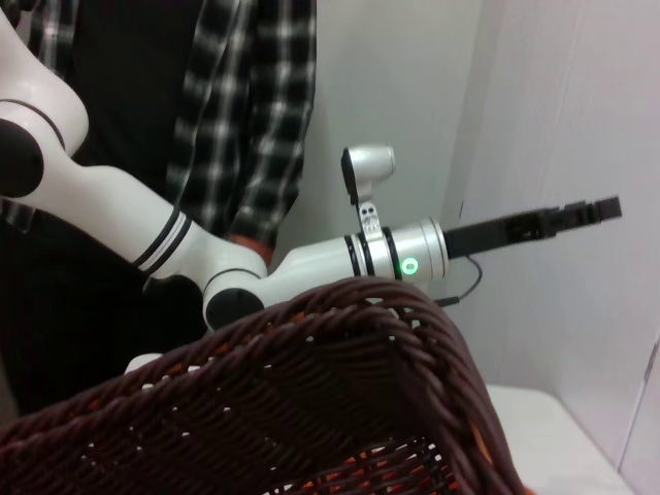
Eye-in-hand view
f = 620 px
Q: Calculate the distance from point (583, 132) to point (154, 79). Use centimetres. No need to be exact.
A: approx 56 centimeters
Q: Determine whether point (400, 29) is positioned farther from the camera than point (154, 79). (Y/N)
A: Y
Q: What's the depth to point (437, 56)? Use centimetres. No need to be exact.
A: Roughly 117 centimeters.
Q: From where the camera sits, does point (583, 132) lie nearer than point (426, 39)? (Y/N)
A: Y
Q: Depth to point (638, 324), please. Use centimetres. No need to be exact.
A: Its depth is about 75 centimeters.
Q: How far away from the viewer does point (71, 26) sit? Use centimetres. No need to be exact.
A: It's 74 centimeters away.
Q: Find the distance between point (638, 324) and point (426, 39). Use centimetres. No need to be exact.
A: It's about 65 centimeters.
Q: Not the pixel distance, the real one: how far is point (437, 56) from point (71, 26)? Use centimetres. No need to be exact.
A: The distance is about 66 centimeters.
